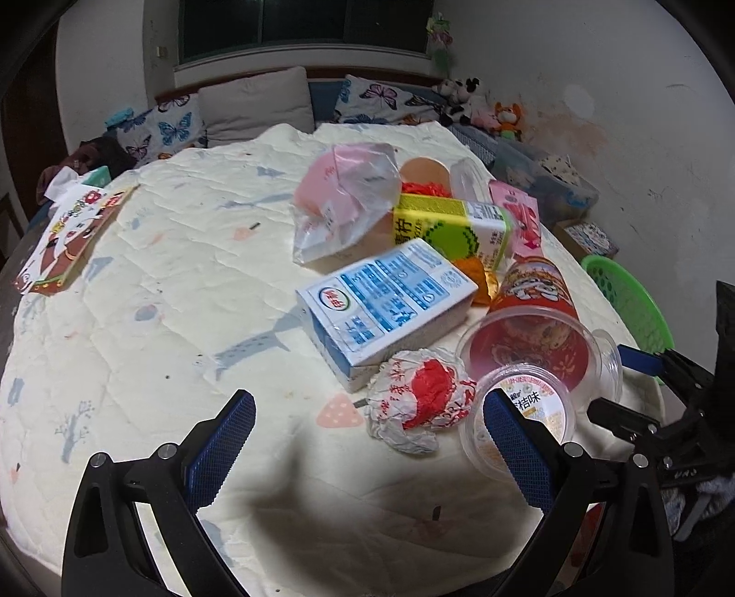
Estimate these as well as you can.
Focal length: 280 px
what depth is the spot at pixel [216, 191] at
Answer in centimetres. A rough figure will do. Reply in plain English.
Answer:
The camera is separated from the spot at pixel [216, 191] by 32 cm.
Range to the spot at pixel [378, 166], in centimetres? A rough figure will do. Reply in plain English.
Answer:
In camera coordinates, the spot at pixel [378, 166] has a depth of 18 cm.
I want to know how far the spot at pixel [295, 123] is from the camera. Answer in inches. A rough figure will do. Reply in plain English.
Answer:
The distance between the lens and the spot at pixel [295, 123] is 47 in.
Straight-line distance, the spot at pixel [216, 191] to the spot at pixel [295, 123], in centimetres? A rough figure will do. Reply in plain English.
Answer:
Between the spot at pixel [216, 191] and the spot at pixel [295, 123], the distance is 121 cm.
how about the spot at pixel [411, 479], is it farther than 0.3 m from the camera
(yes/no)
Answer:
no
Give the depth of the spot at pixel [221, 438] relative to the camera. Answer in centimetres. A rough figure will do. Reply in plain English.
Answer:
The camera is separated from the spot at pixel [221, 438] by 8 cm.
